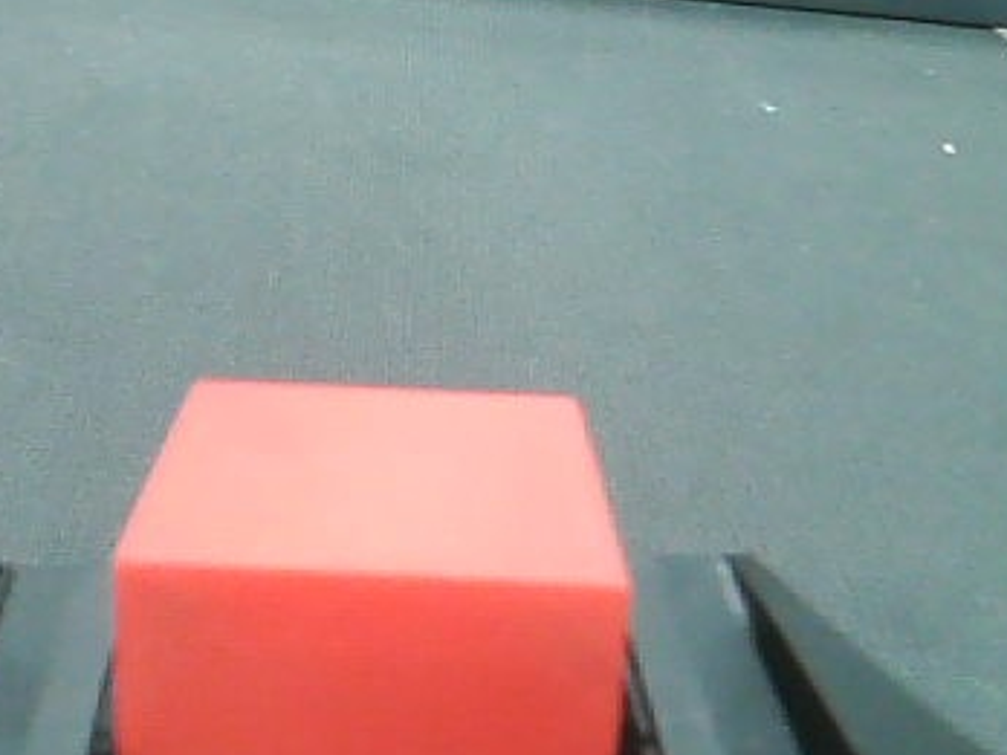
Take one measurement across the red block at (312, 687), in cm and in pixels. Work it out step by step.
Physical size ≈ 3.3 cm
Edges: (114, 677), (625, 703)
Apparent size = sqrt((625 - 114)^2 + (703 - 677)^2) = 512 px
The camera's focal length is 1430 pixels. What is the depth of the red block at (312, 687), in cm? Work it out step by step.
Depth = focal length * physical size / apparent size = 1430 * 3.3 / 512 = 9.2 cm
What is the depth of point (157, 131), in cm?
69.9
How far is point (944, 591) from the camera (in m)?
0.45
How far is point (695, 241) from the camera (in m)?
0.64
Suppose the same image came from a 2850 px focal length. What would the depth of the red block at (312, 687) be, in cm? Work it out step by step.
Depth = focal length * physical size / apparent size = 2850 * 3.3 / 512 = 18.4 cm
